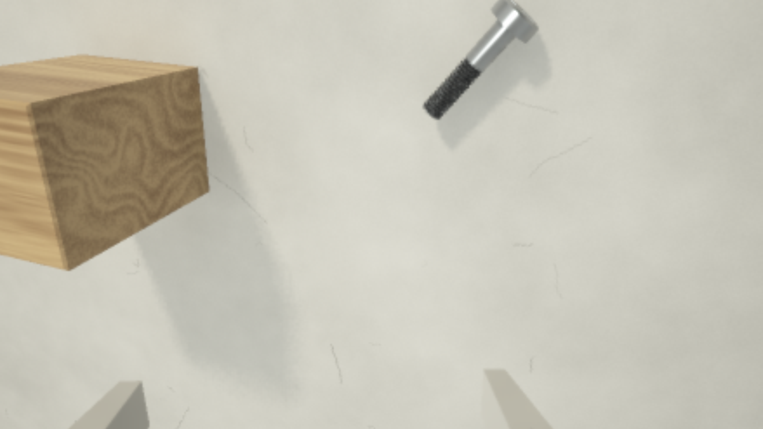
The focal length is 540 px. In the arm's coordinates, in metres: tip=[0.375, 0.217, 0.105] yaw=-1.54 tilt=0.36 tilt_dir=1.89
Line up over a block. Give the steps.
Block: pixel (53, 153)
Spot straight below the gripper: (440, 195)
Error right in the picture ≈ -0.099 m
Error up in the picture ≈ 0.029 m
Picture right, in the arm's axes = (cos(yaw), sin(yaw)) = (cos(-1.54), sin(-1.54)) = (0.031, -1.000)
Picture up, in the arm's axes = (-sin(yaw), cos(yaw)) = (1.000, 0.031)
Move = error right * picture right + error up * picture up = -0.099 * (0.031, -1.000) + 0.029 * (1.000, 0.031) = (0.026, 0.100) m
Target = tip + move = (0.375, 0.217) + (0.026, 0.100) = (0.401, 0.317) m
Distance to move = sqrt(0.026^2 + 0.100^2) = 0.103 m
Lined up before the move (within 0.02 m)? 0.103 >= 0.02, so no
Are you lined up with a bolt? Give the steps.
Bolt: pixel (482, 54)
Spot straight below the gripper: (440, 195)
Error right in the picture ≈ 0.014 m
Error up in the picture ≈ 0.052 m
Picture right, in the arm's axes = (cos(yaw), sin(yaw)) = (cos(-1.54), sin(-1.54)) = (0.031, -1.000)
Picture up, in the arm's axes = (-sin(yaw), cos(yaw)) = (1.000, 0.031)
Move = error right * picture right + error up * picture up = 0.014 * (0.031, -1.000) + 0.052 * (1.000, 0.031) = (0.052, -0.012) m
Target = tip + move = (0.375, 0.217) + (0.052, -0.012) = (0.427, 0.205) m
Distance to move = sqrt(0.052^2 + (-0.012)^2) = 0.053 m
Lined up (within 0.02 m)? 0.053 >= 0.02, so no
